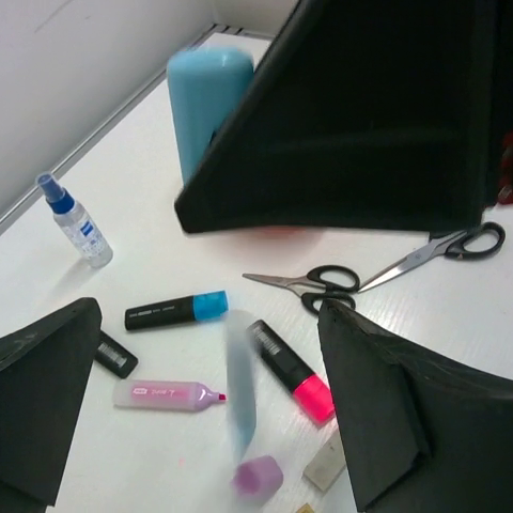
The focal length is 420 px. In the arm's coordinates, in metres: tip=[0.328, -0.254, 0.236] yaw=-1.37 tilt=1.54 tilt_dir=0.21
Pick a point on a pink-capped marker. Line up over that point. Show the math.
Pink-capped marker: at (179, 395)
Going straight down, the gripper lands at: (271, 459)
Error right in the picture ≈ -0.075 m
Error up in the picture ≈ 0.051 m
Picture right, in the arm's axes = (cos(yaw), sin(yaw)) = (cos(-1.37), sin(-1.37)) = (0.199, -0.980)
Picture up, in the arm's axes = (-sin(yaw), cos(yaw)) = (0.980, 0.199)
Move = error right * picture right + error up * picture up = -0.075 * (0.199, -0.980) + 0.051 * (0.980, 0.199) = (0.035, 0.084) m
Target = tip + move = (0.328, -0.254) + (0.035, 0.084) = (0.363, -0.170) m
Length of the move = sqrt(0.035^2 + 0.084^2) = 0.091 m
Lined up before moving (within 0.02 m)? 0.091 >= 0.02, so no
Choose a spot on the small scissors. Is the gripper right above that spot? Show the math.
Small scissors: at (449, 246)
Going straight down, the gripper lands at: (271, 459)
Error right in the picture ≈ 0.191 m
Error up in the picture ≈ 0.184 m
Picture right, in the arm's axes = (cos(yaw), sin(yaw)) = (cos(-1.37), sin(-1.37)) = (0.199, -0.980)
Picture up, in the arm's axes = (-sin(yaw), cos(yaw)) = (0.980, 0.199)
Move = error right * picture right + error up * picture up = 0.191 * (0.199, -0.980) + 0.184 * (0.980, 0.199) = (0.218, -0.151) m
Target = tip + move = (0.328, -0.254) + (0.218, -0.151) = (0.546, -0.405) m
Length of the move = sqrt(0.218^2 + (-0.151)^2) = 0.265 m
Lined up (within 0.02 m)? 0.265 >= 0.02, so no
